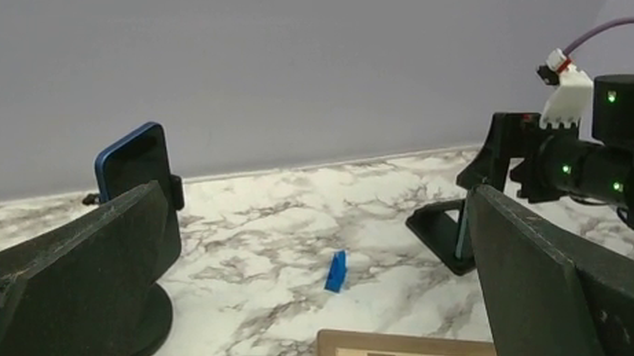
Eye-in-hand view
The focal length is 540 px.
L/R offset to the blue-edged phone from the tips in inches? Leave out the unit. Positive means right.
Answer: -6.0
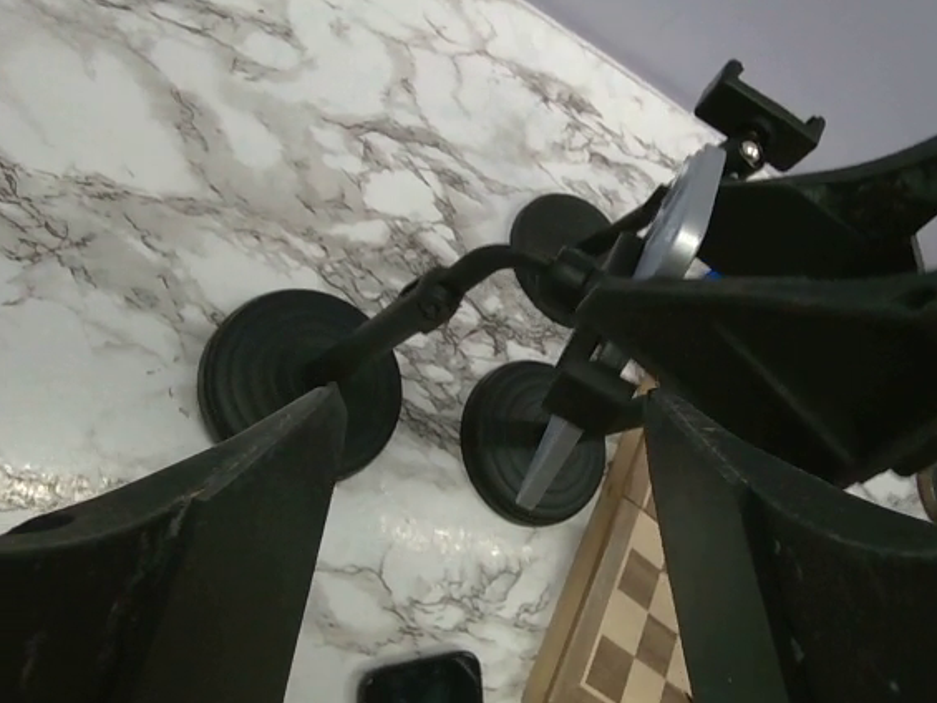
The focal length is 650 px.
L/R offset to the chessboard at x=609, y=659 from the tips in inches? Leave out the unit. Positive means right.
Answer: +2.4
